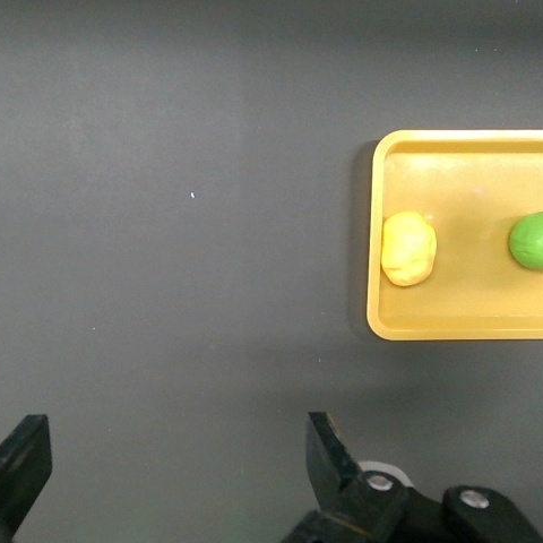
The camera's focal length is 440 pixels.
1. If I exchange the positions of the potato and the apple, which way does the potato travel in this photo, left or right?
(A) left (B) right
(B)
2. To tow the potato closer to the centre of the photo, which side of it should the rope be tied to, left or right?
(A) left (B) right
(A)
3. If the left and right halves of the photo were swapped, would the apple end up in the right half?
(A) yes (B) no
(B)
